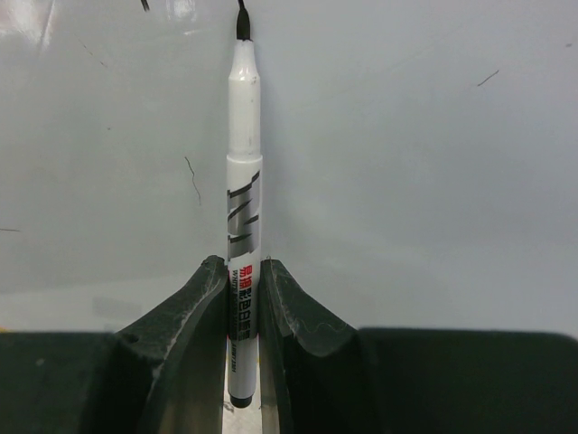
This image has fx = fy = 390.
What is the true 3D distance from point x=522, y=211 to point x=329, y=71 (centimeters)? In the real scene, point x=522, y=211 and point x=329, y=71 are separated by 8.3 cm, point to point.
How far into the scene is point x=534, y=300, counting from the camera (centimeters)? In camera coordinates, point x=534, y=300 has a depth of 17.4 cm.
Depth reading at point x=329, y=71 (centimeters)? Point x=329, y=71 appears at a camera distance of 10.2 cm.
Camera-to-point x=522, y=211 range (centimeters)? Relative to the camera, point x=522, y=211 sits at a depth of 13.6 cm.
